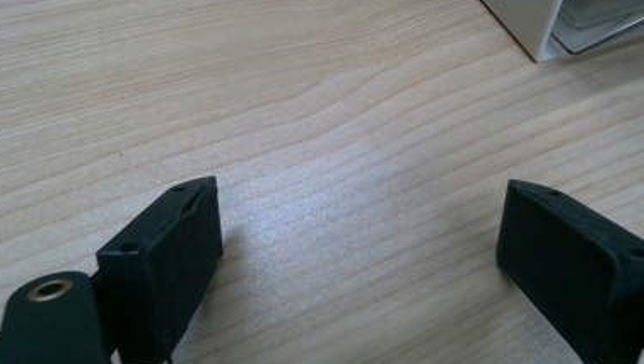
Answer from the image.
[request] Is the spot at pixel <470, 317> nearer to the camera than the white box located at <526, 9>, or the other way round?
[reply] spot at pixel <470, 317>
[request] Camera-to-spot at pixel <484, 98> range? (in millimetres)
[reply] 131
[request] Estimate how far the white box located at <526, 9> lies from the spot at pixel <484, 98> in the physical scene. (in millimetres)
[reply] 37
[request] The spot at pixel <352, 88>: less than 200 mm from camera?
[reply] Yep
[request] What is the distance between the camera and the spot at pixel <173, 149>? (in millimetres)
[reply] 121
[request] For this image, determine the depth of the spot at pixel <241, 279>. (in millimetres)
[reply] 101
